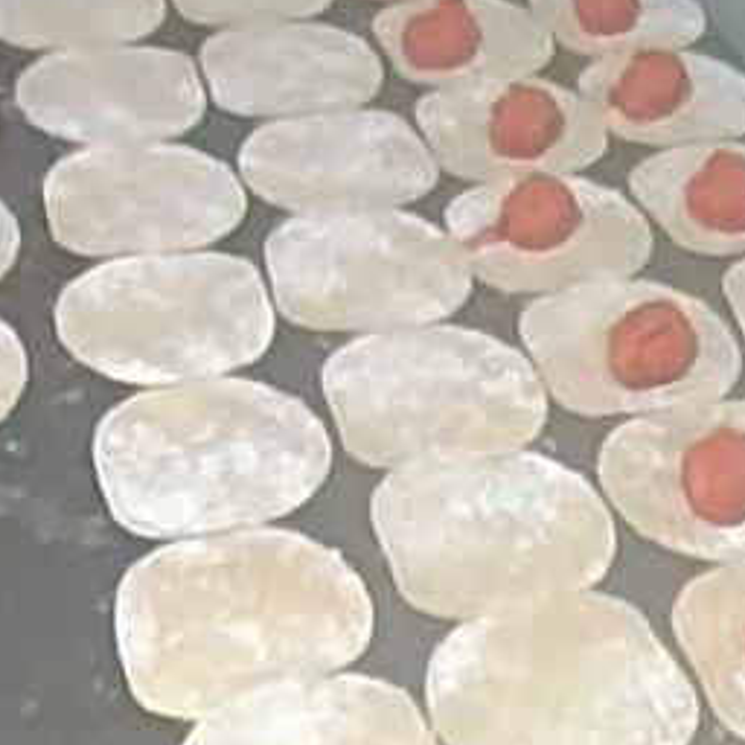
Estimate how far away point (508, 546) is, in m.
0.668
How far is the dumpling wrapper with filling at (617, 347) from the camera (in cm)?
76.1
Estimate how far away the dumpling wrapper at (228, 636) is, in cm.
63.0
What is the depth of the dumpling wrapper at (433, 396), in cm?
72.7
